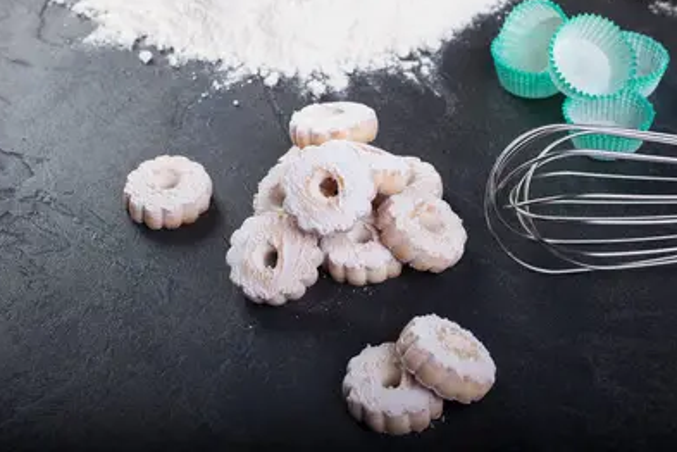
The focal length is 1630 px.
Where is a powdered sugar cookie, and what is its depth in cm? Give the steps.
Pixel: (447, 357)
Edge pixels: (402, 330), (490, 389)
Apparent size = sqrt((490 - 402)**2 + (389 - 330)**2) = 106 px
Actual size ~ 4.6 cm
Distance from the camera = focal length * actual size / apparent size = 1630 * 4.6 / 106 = 70.7 cm
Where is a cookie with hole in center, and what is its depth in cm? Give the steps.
Pixel: (273, 259)
Edge pixels: (229, 237), (314, 283)
Apparent size = sqrt((314 - 229)**2 + (283 - 237)**2) = 97 px
Actual size ~ 4.5 cm
Distance from the camera = focal length * actual size / apparent size = 1630 * 4.5 / 97 = 75.6 cm
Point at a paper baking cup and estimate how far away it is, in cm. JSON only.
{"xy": [527, 49], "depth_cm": 87.6}
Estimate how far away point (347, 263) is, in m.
0.76
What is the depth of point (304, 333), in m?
0.75
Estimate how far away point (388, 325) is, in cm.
75.5
